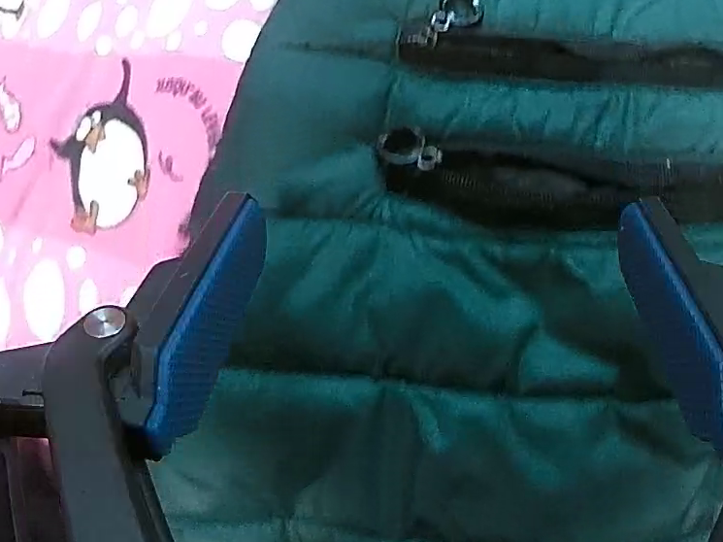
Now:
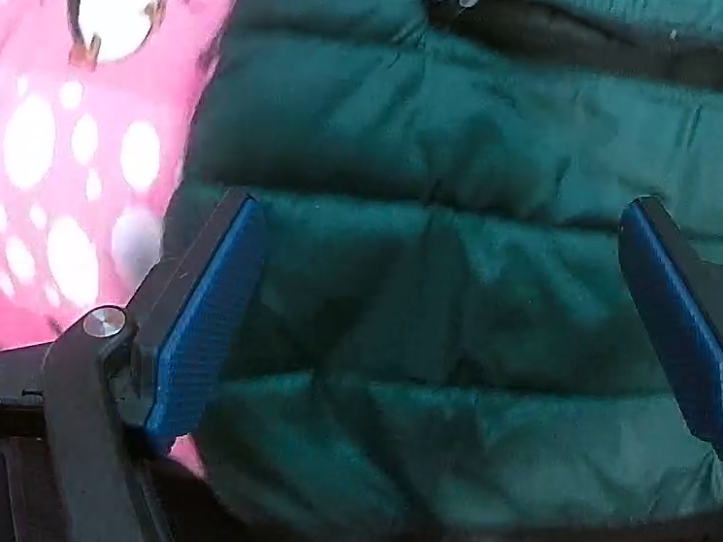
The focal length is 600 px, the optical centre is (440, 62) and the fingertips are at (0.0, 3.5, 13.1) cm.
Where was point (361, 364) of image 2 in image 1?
[322, 516]
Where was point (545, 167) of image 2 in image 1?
[506, 336]
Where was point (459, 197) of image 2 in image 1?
[412, 370]
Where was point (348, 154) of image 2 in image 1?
[300, 331]
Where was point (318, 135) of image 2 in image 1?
[272, 313]
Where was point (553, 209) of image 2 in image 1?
[514, 378]
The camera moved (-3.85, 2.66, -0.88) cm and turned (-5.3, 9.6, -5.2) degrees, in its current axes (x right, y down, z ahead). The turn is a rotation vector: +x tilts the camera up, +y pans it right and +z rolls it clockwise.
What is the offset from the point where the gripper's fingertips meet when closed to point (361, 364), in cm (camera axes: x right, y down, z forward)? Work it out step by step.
Same point in image 1: (322, 516)
Lens distortion: too large to triangulate
Depth by eye ≈ 12.2 cm
Right of the camera ≈ -1.8 cm
Down from the camera ≈ 6.8 cm
From the fingertips = (right, down, depth) - fingertips = (-1.8, 6.8, 12.2) - (0.0, 3.5, 13.1) = (-1.8, 3.3, -0.9) cm
Is that point where the fingertips would close? no
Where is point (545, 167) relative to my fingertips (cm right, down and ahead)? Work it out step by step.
Same point in image 1: (506, 336)
Lens distortion: large, but it mostly cancels out here
With the camera's turn undone = (506, 336) rotated by (5.3, -9.6, 5.2) degrees = (383, 271)
Disparity in x = 383 - 545 = -162 px
Pixels from centre = 383 - 440 = -57 px
Depth = (focal length * move right - pixels from centre * move ahead) / disparity = (600 * (-3.85) - (-57) * (-0.88)) / (-162) = (-2310 - 50.16) / (-162) = -2360.16 / (-162) = 14.6 cm
Right of the camera = (x - centre x) * depth / focal length = (545 - 440) * 14.6 / 600 = 2.6 cm
Down from the camera = (y - centre y) * depth / focal length = (167 - 62) * 14.6 / 600 = 2.6 cm
From the fingertips = (right, down, depth) - fingertips = (2.6, 2.6, 14.6) - (0.0, 3.5, 13.1) = (2.6, -0.9, 1.5) cm
Is that point where the fingertips would close? no
